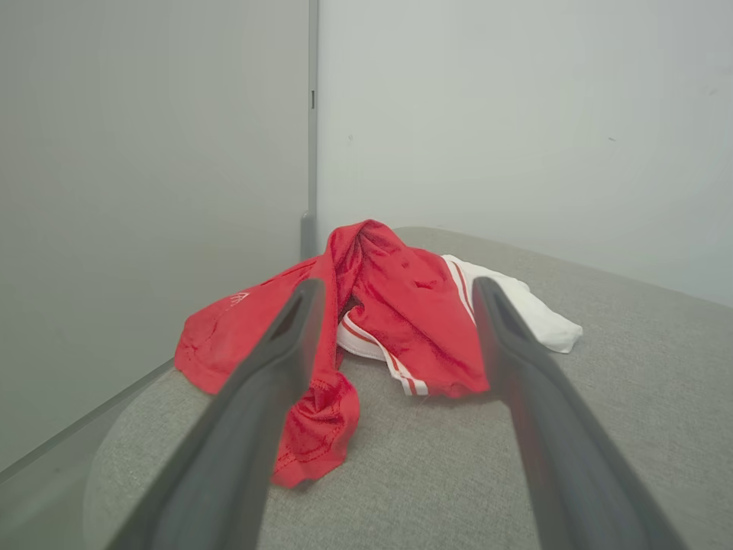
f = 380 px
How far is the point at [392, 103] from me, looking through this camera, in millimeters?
740 mm.

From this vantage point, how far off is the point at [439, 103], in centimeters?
68.8 cm.

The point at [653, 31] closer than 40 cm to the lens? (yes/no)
No.

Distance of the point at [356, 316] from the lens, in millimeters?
307 mm.

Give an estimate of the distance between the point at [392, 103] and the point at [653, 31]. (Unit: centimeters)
45.2 cm.

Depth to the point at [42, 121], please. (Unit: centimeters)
45.8 cm.

